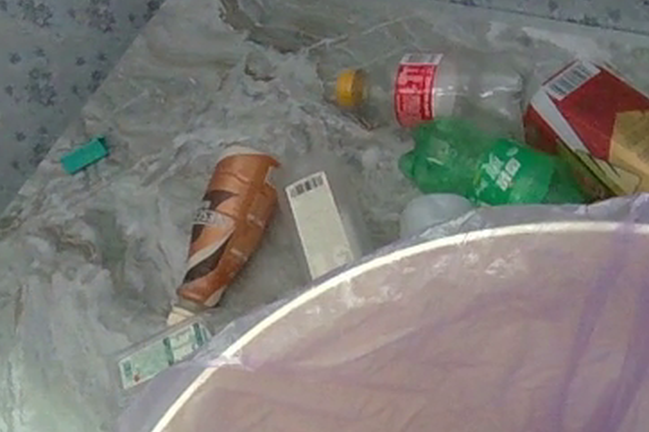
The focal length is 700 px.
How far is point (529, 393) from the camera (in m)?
0.283
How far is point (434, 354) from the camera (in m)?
0.244
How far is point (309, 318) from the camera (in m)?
0.217
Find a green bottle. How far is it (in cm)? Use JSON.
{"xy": [456, 158], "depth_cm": 50.9}
